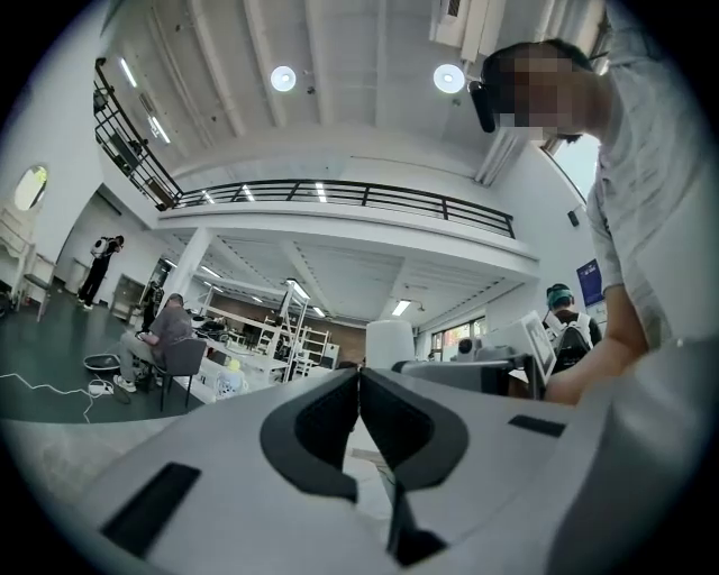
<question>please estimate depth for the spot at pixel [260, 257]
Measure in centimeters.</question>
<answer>368.6</answer>
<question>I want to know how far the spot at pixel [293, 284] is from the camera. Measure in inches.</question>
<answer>76.3</answer>
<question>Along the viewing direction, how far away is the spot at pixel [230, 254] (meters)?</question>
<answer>3.517</answer>
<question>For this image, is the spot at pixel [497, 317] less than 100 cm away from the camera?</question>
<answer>no</answer>
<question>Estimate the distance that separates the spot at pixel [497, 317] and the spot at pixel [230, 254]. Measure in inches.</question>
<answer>232.9</answer>
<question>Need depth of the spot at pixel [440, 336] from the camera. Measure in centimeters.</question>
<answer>537.3</answer>
